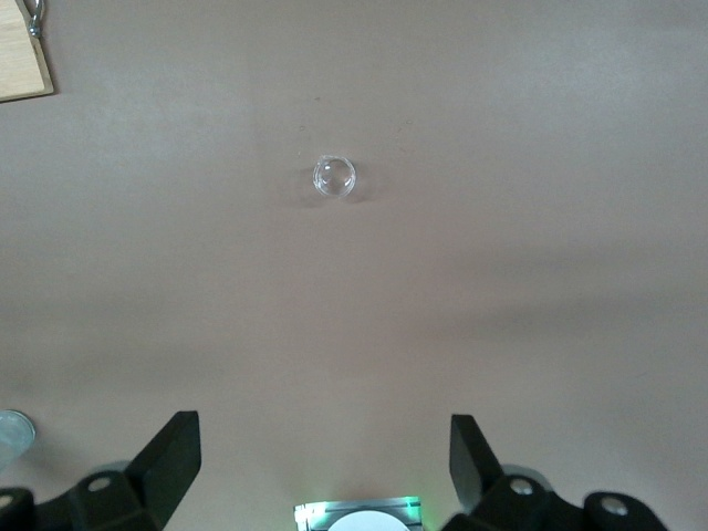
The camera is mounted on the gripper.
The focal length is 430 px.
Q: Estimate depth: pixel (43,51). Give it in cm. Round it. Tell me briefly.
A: That's 51 cm.
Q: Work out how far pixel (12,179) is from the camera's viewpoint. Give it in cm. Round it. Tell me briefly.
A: Around 55 cm.
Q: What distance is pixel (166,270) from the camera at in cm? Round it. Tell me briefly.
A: 57 cm.
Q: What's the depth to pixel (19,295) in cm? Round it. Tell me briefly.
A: Somewhere near 58 cm.
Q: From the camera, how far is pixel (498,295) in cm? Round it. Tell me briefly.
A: Depth: 58 cm.
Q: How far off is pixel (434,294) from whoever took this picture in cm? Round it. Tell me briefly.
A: I'd estimate 58 cm.
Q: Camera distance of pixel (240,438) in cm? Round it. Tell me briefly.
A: Roughly 64 cm.
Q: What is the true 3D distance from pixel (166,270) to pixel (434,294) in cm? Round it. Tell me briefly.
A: Approximately 36 cm.
